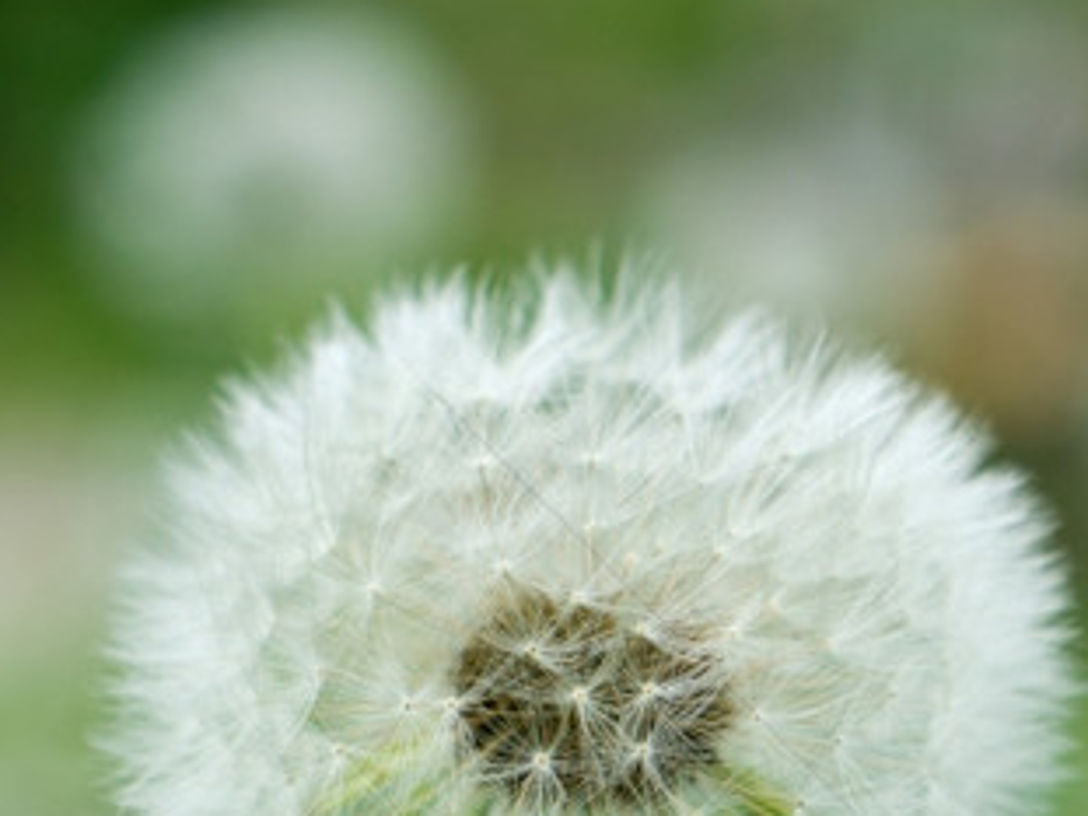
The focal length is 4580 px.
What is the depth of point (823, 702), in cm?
21.7
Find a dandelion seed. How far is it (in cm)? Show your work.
Location: (578, 688)
Edges: (131, 779), (1061, 590)
Size in the image = sqrt((1061 - 131)^2 + (779 - 590)^2) = 949 px
Real size ≈ 4.5 cm
Distance = focal length * real size / size in the image = 4580 * 4.5 / 949 = 21.7 cm
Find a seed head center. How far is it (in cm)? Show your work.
Location: (585, 705)
Edges: (456, 681), (725, 730)
Size in the image = sqrt((725 - 456)^2 + (730 - 681)^2) = 273 px
Real size ≈ 1.3 cm
Distance = focal length * real size / size in the image = 4580 * 1.3 / 273 = 21.8 cm
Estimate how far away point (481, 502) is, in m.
0.218
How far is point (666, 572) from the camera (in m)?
0.216
